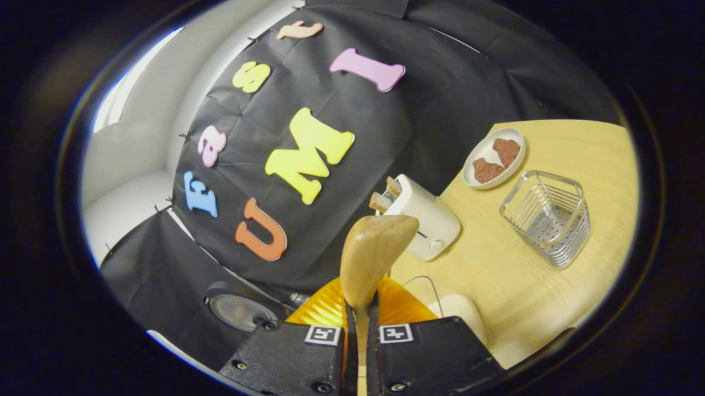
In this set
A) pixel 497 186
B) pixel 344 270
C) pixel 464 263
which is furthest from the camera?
pixel 497 186

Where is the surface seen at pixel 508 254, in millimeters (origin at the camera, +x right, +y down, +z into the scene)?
(258, 107, 222)

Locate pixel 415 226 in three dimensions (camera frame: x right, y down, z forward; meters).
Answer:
(0.030, 0.016, 0.087)

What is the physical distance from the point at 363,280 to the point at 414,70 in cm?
81.1

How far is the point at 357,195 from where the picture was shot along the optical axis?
2.443 ft

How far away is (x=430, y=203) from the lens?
0.381 m

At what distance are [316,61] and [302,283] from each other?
1.219 m

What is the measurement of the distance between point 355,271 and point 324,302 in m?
0.031

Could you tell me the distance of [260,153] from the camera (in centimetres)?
78.7

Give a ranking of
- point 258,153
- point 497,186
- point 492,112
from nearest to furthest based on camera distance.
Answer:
point 497,186
point 492,112
point 258,153

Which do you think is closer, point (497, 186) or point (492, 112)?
point (497, 186)

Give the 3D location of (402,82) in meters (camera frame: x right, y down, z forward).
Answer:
(0.189, -0.507, 0.587)

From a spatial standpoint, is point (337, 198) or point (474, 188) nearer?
point (474, 188)

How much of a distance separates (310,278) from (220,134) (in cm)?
98.8

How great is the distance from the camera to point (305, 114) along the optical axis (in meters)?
0.707

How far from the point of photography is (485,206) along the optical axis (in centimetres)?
36.4

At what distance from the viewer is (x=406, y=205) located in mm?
378

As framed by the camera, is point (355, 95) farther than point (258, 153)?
No

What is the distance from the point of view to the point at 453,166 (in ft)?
2.122

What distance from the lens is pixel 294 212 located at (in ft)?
2.641

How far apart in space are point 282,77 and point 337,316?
98.3 cm

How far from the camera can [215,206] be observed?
2.894ft

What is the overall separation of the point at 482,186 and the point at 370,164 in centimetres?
42.5
